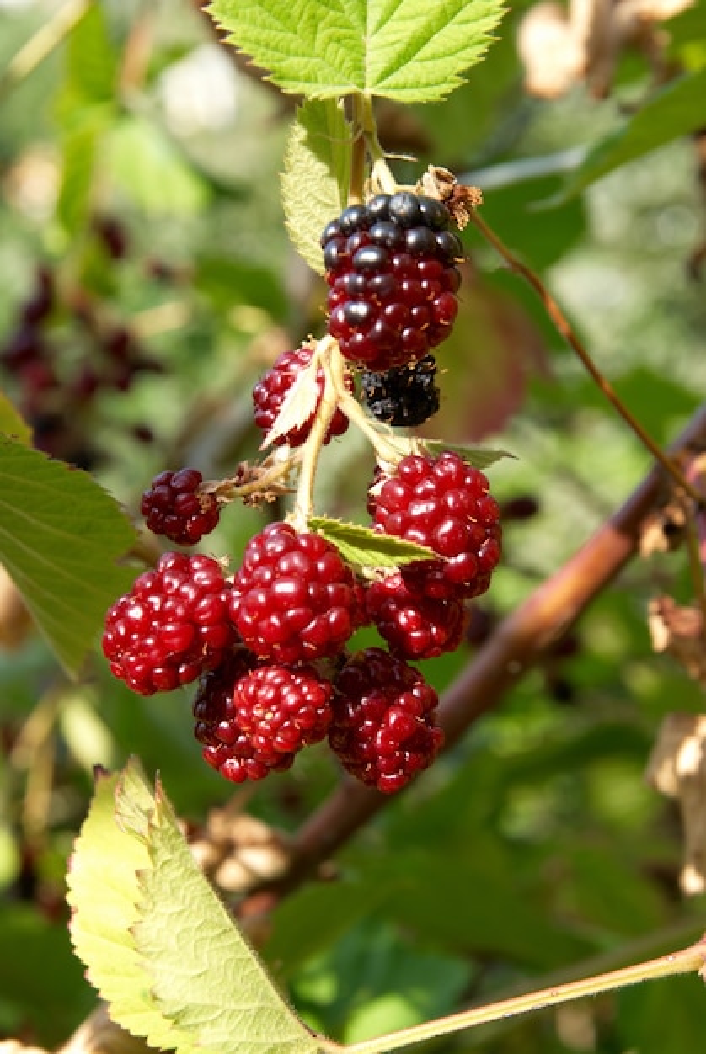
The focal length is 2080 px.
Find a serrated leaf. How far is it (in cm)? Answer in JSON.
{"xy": [115, 908], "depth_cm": 28.5}
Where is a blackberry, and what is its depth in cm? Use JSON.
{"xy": [391, 278], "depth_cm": 25.3}
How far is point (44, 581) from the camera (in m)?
0.30
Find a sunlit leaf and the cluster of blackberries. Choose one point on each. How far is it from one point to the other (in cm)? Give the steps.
Sunlit leaf: at (167, 933), depth ≈ 26.2 cm
Cluster of blackberries: at (305, 576), depth ≈ 25.0 cm
Difference in the image plane ≈ 4.9 cm
Depth difference = 26.2 - 25.0 = 1.2 cm
Distance = √(difference in the image plane² + depth difference²) = √(4.9² + 1.2²) = 5.0 cm
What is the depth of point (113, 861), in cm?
28.6
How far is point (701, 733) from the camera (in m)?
0.34
